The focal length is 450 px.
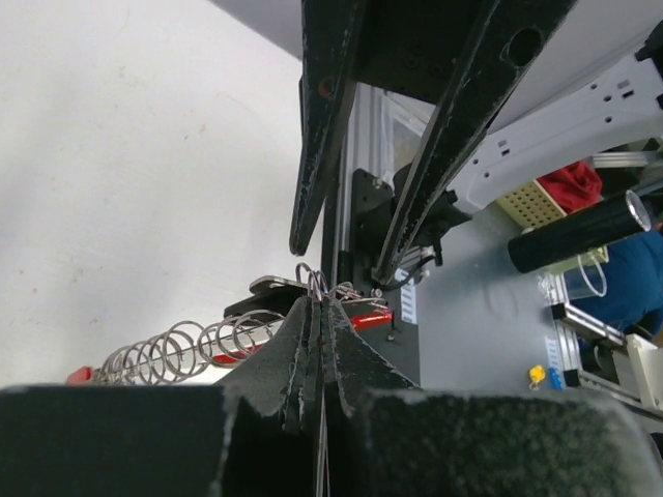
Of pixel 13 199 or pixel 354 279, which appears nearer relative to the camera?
pixel 13 199

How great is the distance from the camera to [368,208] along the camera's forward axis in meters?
0.608

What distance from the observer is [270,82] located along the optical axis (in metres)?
0.591

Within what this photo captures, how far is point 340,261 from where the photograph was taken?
55.0 cm

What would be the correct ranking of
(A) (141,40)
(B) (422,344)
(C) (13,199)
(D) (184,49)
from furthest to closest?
(B) (422,344), (D) (184,49), (A) (141,40), (C) (13,199)

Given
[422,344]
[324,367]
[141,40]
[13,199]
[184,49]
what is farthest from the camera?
[422,344]

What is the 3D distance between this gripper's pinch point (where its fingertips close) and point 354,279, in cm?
39.8

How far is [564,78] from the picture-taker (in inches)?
28.41

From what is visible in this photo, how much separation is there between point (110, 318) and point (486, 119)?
0.332 m

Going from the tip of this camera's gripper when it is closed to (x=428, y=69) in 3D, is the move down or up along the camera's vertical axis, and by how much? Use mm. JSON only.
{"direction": "up", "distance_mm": 85}

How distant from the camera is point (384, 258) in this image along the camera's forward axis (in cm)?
15.5

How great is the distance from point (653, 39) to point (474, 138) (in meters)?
0.357

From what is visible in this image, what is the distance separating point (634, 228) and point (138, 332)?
2.350ft

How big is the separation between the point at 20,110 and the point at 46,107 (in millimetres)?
21

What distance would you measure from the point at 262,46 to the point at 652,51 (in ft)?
1.458

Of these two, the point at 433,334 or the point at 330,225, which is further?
the point at 433,334

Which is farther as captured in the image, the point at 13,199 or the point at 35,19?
the point at 35,19

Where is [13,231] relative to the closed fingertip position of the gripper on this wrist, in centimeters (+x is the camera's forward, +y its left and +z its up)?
(18.9, 24.0, 3.3)

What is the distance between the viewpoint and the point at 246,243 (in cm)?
47.1

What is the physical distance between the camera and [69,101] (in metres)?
0.407

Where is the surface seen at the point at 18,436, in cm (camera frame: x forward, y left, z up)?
(3.1, 2.2, -1.3)

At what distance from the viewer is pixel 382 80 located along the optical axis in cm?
17.0

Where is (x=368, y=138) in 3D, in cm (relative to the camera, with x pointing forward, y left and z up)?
(67.8, -5.5, 16.6)

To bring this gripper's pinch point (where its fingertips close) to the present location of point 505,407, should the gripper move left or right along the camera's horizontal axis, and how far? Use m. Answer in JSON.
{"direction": "right", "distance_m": 0.016}

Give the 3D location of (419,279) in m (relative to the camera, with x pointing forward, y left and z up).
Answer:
(0.630, -0.122, -0.043)

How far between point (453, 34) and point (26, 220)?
13.57 inches

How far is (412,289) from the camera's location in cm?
61.5
